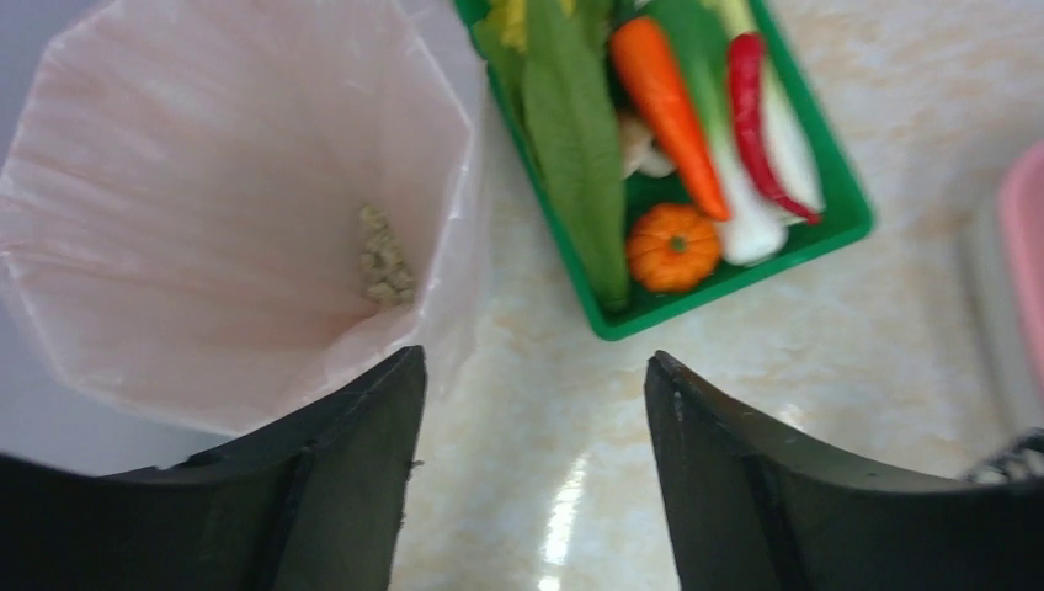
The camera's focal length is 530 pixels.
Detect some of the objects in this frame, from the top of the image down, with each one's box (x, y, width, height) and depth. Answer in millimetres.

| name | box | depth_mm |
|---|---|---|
| green tray | [456, 0, 417, 341] | 437 |
| white plastic bag | [0, 0, 489, 435] | 324 |
| green leafy vegetable | [522, 0, 108, 312] | 400 |
| green onion | [699, 0, 125, 213] | 438 |
| green onion | [643, 0, 144, 266] | 426 |
| orange carrot | [608, 16, 123, 206] | 413 |
| red chili pepper | [728, 33, 92, 191] | 413 |
| brown mushroom | [617, 108, 58, 71] | 448 |
| orange pumpkin | [627, 203, 94, 90] | 442 |

